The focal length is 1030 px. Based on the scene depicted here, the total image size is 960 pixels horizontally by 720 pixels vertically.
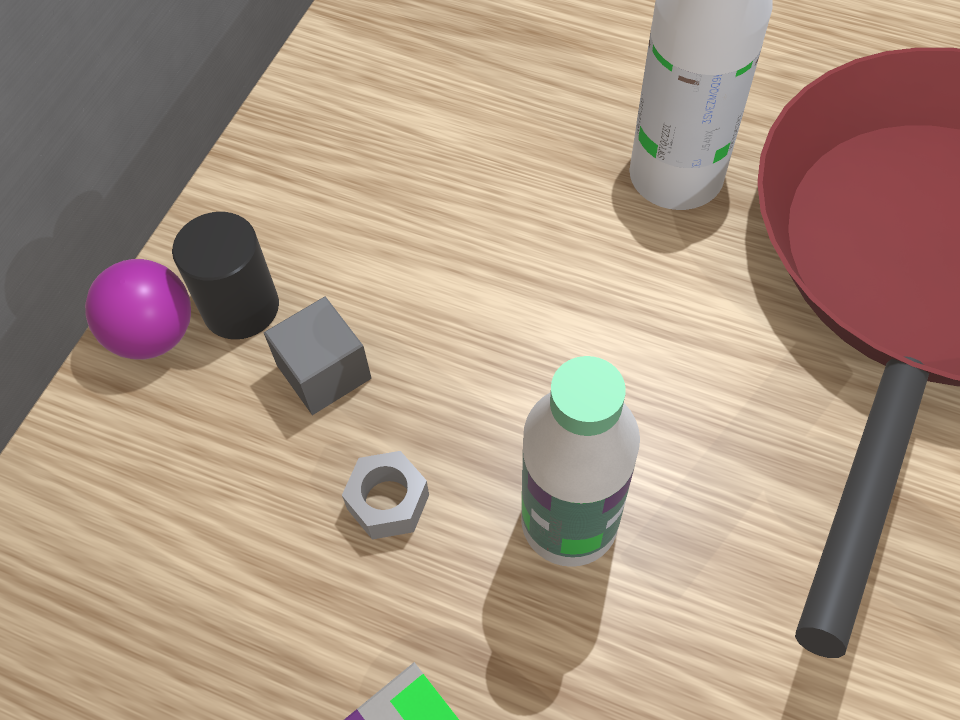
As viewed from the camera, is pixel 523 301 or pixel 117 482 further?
pixel 523 301

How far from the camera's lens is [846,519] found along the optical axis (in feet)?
1.56

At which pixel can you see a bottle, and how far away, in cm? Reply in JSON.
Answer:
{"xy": [578, 463], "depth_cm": 43.3}

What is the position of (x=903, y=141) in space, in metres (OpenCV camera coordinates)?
(0.270, -0.140, 0.659)

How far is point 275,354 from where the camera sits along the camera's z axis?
1.866 feet

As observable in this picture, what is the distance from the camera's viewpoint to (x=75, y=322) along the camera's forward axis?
758 mm

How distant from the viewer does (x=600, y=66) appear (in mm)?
703

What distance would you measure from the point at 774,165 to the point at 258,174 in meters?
0.32

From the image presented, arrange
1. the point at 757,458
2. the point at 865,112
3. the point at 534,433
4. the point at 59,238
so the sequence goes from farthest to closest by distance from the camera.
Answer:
the point at 59,238 → the point at 865,112 → the point at 757,458 → the point at 534,433

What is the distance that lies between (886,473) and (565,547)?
6.18 inches

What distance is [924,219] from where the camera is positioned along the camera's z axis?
24.76 inches

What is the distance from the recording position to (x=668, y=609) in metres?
0.52

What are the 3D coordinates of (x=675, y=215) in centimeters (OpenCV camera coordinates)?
(12.1, -9.0, 64.0)

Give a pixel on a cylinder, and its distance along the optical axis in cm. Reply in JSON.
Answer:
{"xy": [226, 274], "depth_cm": 55.0}

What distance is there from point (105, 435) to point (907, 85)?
53.1 centimetres

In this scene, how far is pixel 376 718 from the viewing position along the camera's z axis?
0.998 feet

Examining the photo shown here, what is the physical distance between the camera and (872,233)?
2.050ft

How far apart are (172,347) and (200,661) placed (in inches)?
6.93
